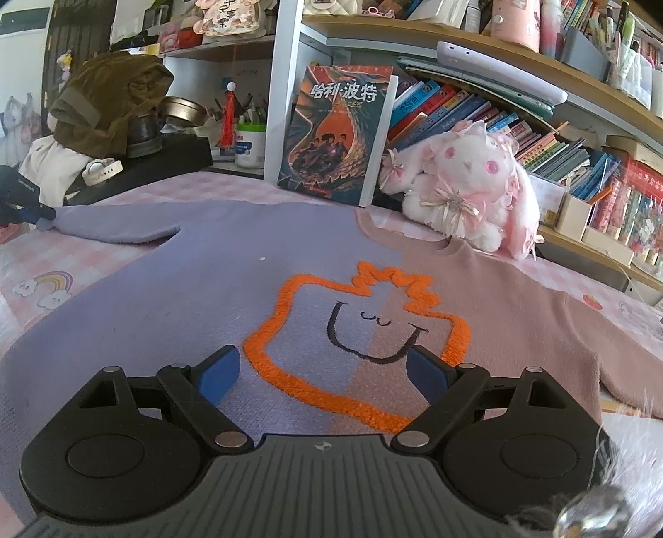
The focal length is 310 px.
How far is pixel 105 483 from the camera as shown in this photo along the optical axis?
0.04 m

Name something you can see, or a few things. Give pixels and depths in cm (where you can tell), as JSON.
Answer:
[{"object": "book", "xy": [336, 133], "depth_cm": 44.8}, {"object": "pink checked table cover", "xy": [37, 257]}, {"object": "plush rabbit", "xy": [468, 186], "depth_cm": 36.8}, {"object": "sweater", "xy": [199, 282], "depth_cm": 23.3}]

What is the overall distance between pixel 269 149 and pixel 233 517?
0.57m

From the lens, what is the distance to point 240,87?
2.620 ft

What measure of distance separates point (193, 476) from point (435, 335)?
18.9 cm

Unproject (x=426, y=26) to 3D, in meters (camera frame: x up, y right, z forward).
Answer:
(0.393, 0.166, 0.348)

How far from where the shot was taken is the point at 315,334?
0.645 ft

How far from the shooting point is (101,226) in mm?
321

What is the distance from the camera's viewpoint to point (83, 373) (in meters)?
0.13

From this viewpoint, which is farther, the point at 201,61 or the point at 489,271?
the point at 201,61

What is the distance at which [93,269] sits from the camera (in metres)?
0.24

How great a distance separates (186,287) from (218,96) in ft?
2.80

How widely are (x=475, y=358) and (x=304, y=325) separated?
12.0 cm

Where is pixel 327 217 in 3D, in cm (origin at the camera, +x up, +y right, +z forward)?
(7.1, 0.9, 37.2)

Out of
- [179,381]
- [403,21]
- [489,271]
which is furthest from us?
[403,21]

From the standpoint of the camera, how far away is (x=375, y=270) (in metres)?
0.29

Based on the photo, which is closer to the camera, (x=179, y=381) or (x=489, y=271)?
(x=179, y=381)

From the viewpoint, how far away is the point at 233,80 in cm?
79.9
